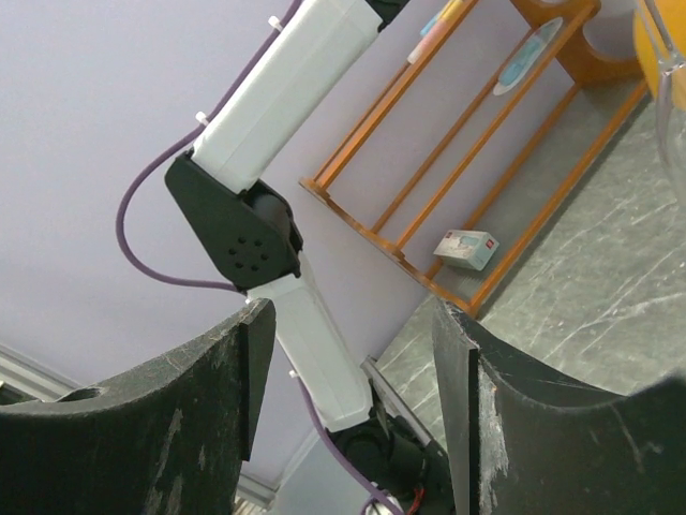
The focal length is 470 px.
i need the depth for the spot at (218,368)
Tell me briefly. Answer: Depth: 4.0 in.
How far does the camera sit from the spot at (337,27)? Tell me briefly. Answer: Approximately 13.1 in.
Tell me how far into the scene the spot at (391,312) sits, measured from the camera. Tell me briefly. Answer: 33.6 in or so.
